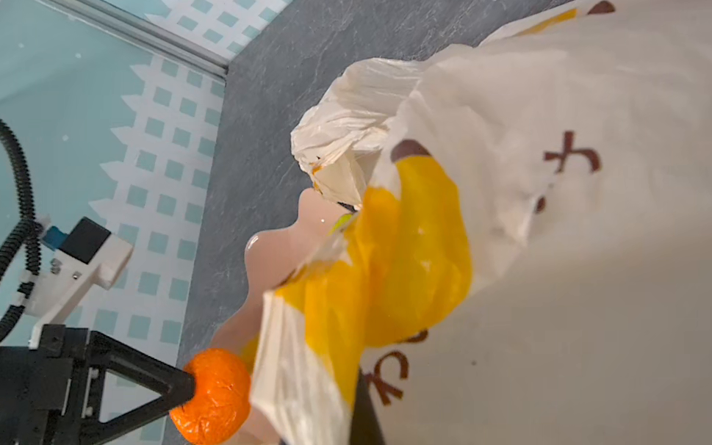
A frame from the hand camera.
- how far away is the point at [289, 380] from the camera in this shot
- 8.8 cm.
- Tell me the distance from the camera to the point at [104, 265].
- 37.5 cm.
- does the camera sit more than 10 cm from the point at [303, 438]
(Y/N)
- N.
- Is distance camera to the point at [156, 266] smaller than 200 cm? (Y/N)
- Y.
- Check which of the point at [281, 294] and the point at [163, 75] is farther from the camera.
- The point at [163, 75].
